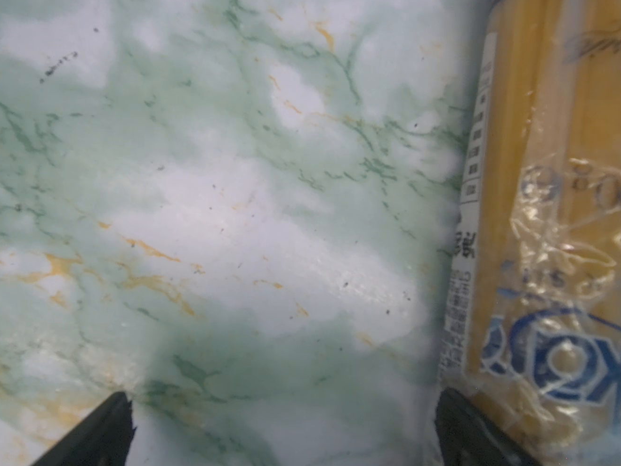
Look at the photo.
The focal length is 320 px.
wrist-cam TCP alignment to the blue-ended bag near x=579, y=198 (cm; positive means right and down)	(+8.1, -5.6)
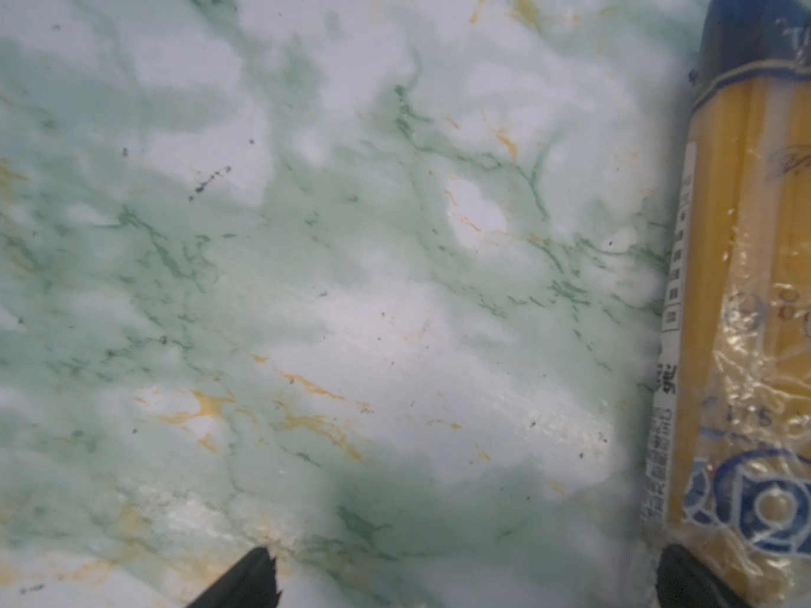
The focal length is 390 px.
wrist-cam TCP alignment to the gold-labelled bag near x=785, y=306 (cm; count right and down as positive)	(+8.0, -5.1)
